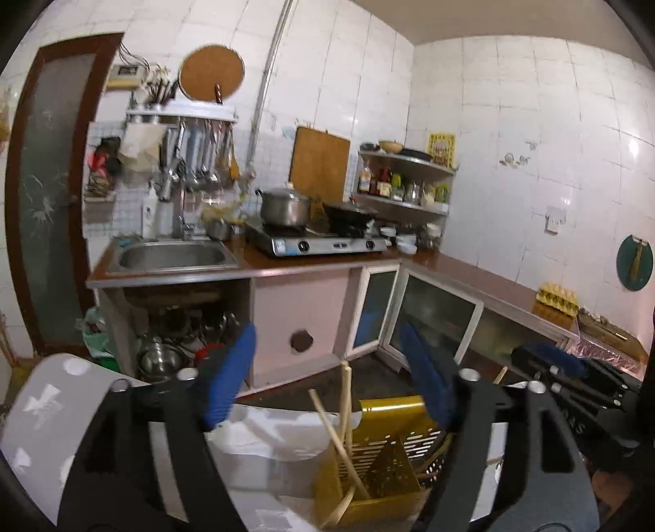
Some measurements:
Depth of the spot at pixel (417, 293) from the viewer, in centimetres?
142.0 centimetres

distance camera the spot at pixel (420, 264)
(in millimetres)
1396 millimetres

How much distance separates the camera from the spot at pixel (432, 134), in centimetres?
178.5 centimetres

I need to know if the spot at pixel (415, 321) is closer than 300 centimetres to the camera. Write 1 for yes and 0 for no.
1

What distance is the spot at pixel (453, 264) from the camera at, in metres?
1.557 metres

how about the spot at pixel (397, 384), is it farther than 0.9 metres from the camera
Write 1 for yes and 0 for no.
1

